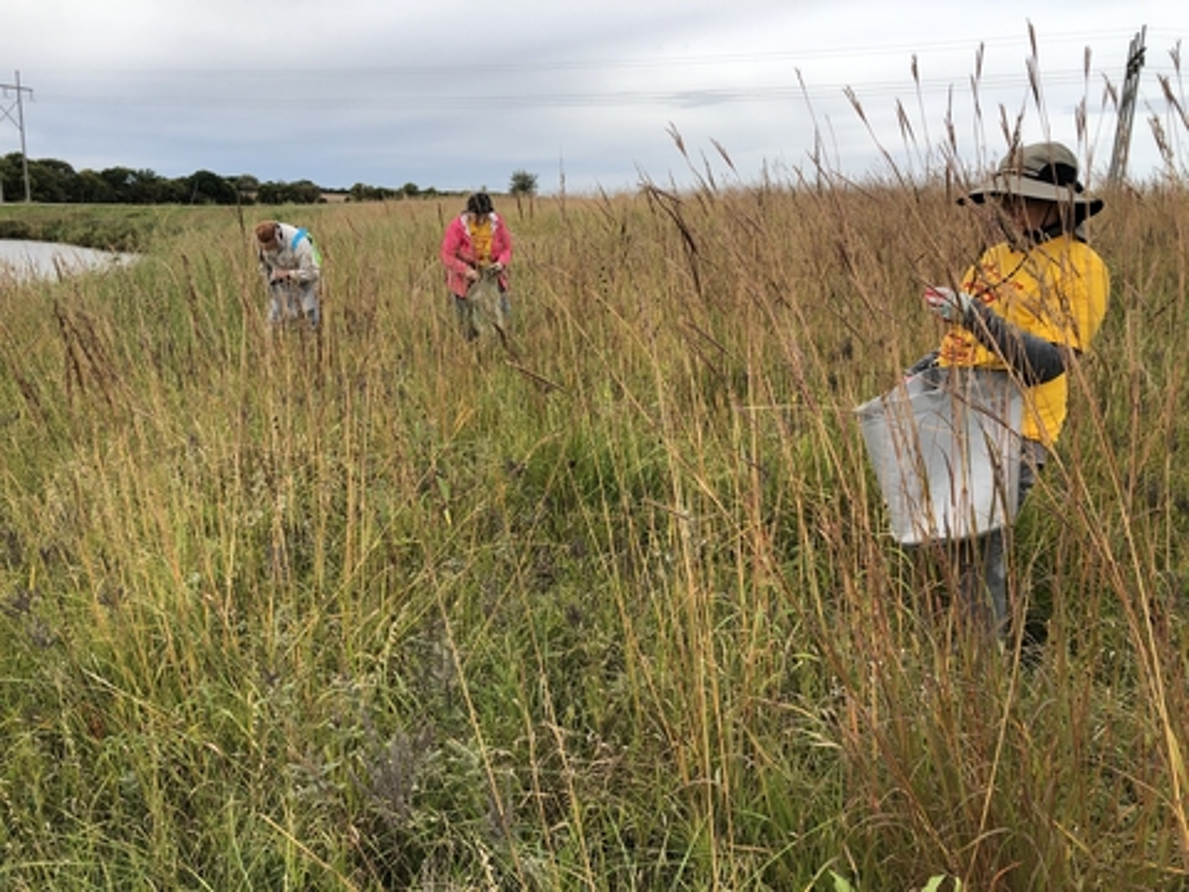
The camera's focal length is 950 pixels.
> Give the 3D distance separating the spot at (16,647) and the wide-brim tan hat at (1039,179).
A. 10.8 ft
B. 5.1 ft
A. 10.8 ft
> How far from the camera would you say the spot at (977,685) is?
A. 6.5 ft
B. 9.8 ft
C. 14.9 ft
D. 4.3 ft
A. 6.5 ft
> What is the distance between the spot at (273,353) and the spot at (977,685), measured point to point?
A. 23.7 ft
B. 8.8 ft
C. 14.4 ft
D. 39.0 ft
B. 8.8 ft
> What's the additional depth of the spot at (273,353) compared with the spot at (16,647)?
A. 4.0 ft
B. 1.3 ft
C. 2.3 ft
C. 2.3 ft
